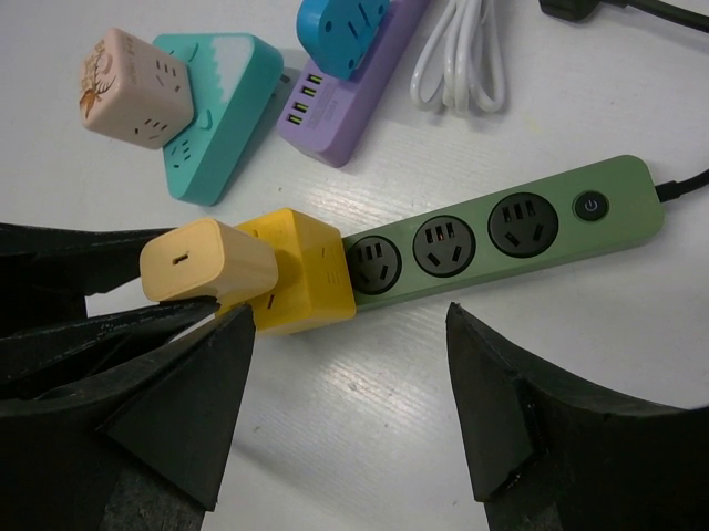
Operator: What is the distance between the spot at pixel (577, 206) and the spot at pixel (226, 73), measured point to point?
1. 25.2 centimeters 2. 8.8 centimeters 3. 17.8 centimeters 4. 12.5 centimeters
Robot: 1
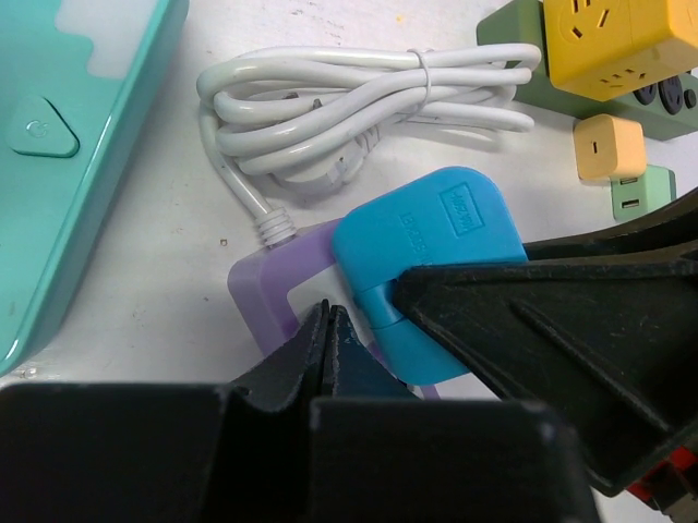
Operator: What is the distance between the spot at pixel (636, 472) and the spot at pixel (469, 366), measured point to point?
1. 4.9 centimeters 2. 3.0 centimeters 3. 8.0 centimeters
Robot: 1
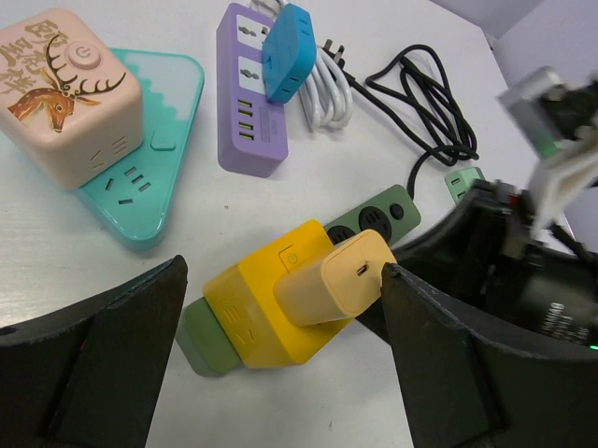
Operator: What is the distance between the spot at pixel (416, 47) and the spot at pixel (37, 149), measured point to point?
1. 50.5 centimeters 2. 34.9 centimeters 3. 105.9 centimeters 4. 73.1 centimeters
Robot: 1
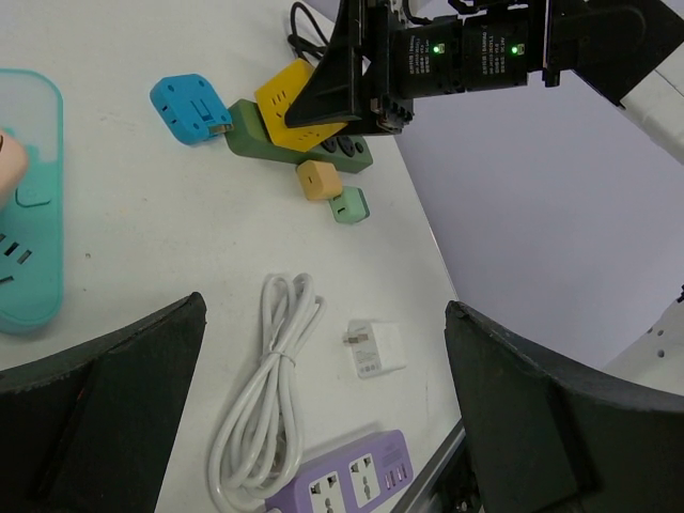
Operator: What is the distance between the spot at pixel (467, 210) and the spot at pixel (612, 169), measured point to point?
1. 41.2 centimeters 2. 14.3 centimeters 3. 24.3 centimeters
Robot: 3
